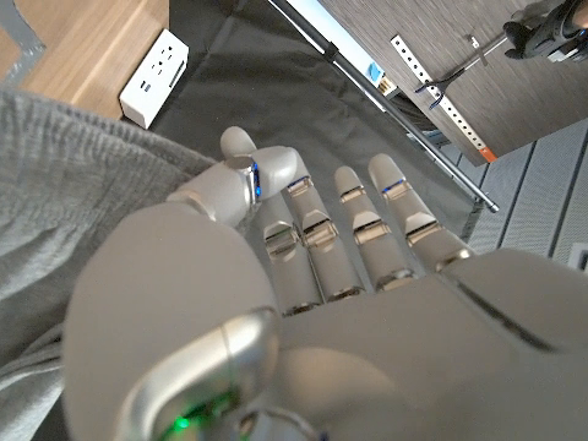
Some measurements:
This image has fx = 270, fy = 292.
Prompt: Where along the depth axis is point 448,128, counting from the camera?
Response: Around 1446 millimetres.

Prompt: Measure how far point 147,61 and point 125,88 are from each other.
Response: Around 55 millimetres.

Prompt: Estimate the depth separation of point 354,142 relative to point 147,61.
Response: Around 229 millimetres.

Prompt: How much distance lies between point 480,145 and point 448,128, point to point?
Response: Around 181 millimetres.

Prompt: i need the depth for point 480,145
Response: Around 1464 millimetres.

Prompt: Point 332,200 — depth?
Response: Around 634 millimetres.

Prompt: What's the spatial distance between point 582,99 and point 354,142?
Response: Around 1298 millimetres.

Prompt: What distance is point 125,88 from the camera at?
Response: Around 409 millimetres.

